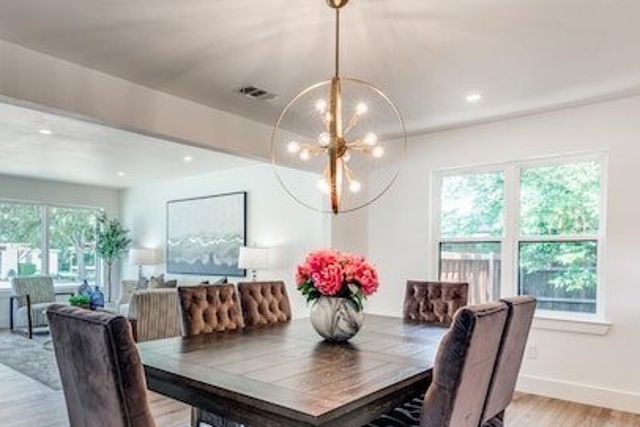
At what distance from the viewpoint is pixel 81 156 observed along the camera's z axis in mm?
5669

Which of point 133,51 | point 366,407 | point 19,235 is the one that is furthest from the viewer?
point 19,235

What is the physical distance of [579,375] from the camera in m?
4.21

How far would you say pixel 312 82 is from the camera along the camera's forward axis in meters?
3.46

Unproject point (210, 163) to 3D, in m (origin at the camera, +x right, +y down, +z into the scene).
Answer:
(-1.55, -0.69, 6.23)

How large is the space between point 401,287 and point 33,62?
396 cm

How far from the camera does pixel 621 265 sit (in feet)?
13.6

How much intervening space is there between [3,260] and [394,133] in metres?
6.51

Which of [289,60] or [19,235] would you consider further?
[19,235]

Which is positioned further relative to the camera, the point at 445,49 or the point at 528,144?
the point at 528,144

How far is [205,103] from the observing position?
3.76 meters

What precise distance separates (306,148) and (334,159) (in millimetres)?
242

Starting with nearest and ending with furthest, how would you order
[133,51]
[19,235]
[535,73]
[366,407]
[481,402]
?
[366,407] → [481,402] → [133,51] → [535,73] → [19,235]

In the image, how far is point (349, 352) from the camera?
222 centimetres

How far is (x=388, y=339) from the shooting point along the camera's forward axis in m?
2.58

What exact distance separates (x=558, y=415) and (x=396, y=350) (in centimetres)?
237

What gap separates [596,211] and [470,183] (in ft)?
3.53

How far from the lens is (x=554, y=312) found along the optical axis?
4.43 meters

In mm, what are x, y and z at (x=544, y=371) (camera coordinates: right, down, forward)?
(1988, 1446, 4365)

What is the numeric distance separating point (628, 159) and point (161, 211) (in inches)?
252

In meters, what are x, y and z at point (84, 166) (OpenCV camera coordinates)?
(-3.49, -0.70, 6.30)

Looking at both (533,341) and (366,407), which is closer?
(366,407)

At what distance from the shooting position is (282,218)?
6081 millimetres
